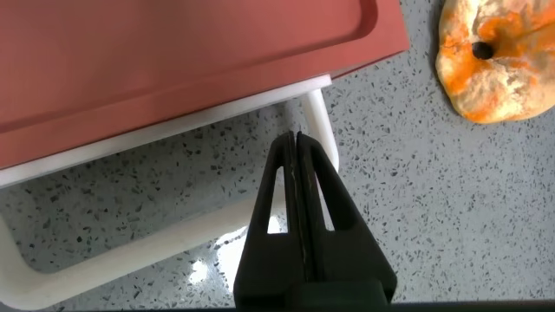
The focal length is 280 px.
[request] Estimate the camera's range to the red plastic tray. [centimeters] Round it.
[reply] 8
